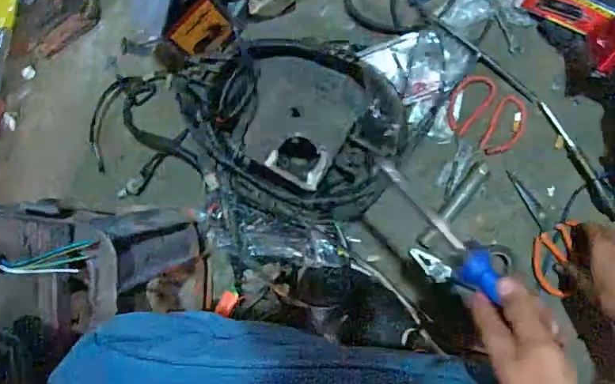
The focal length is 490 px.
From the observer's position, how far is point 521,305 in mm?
323

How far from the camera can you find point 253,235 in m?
0.611

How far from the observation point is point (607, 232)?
0.526 m

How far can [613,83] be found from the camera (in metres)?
0.581

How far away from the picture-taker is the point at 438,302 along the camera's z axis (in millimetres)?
592

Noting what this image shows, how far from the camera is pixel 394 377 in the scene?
0.307 m

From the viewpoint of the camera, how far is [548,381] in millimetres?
278

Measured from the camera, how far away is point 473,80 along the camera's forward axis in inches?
23.87
